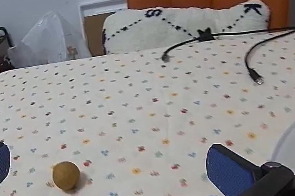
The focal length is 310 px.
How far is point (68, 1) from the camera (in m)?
1.75
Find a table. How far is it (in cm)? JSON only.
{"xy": [139, 96], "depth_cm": 39.1}
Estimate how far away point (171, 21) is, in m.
0.80
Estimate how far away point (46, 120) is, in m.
0.39
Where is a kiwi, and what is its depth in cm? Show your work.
Position in the image: (66, 175)
Opposite edges: (51, 177), (80, 177)
Size in the image = 80 − 51 = 29 px
Real size ≈ 2.7 cm
Distance from the camera = focal length × real size / size in the image = 310 × 2.7 / 29 = 28.9 cm
